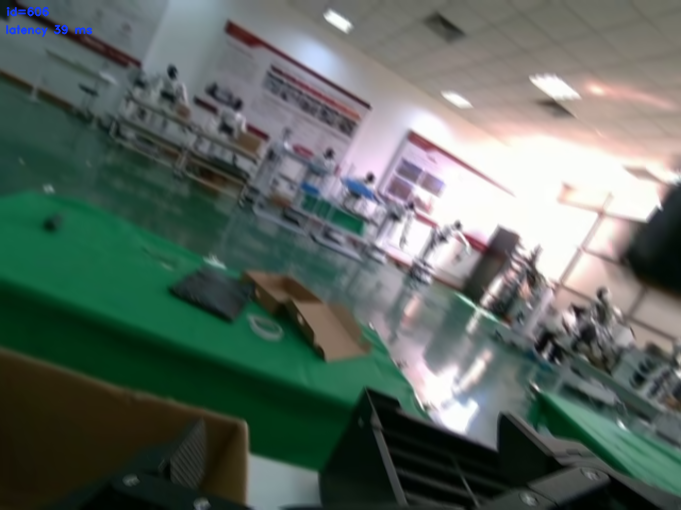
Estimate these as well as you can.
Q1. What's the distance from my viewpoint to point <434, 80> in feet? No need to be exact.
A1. Approx. 24 feet.

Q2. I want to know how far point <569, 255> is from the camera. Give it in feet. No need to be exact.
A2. Approx. 25 feet.

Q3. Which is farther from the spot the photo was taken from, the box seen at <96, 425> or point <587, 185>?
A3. Point <587, 185>.

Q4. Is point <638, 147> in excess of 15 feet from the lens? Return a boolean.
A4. True

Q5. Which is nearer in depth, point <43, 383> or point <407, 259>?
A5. Point <43, 383>.

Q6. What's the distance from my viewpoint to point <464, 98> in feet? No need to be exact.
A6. Approx. 25 feet.

